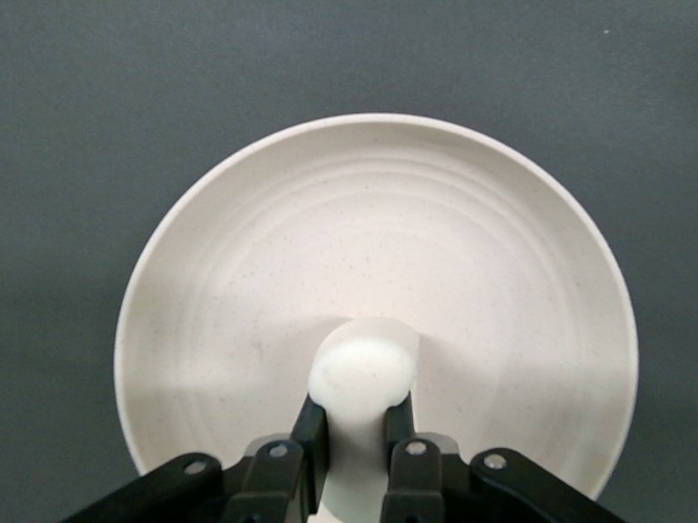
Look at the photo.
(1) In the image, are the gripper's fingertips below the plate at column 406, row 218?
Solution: Yes.
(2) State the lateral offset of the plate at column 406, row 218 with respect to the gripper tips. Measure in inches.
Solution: Maybe 0.7 inches right.
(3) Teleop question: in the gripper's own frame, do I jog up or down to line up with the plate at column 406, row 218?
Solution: Move up.
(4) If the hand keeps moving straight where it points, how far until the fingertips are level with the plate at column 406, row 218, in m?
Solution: 0.032 meters more.
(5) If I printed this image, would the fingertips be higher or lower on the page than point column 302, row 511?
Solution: In the image, the fingertips appear higher than point column 302, row 511.
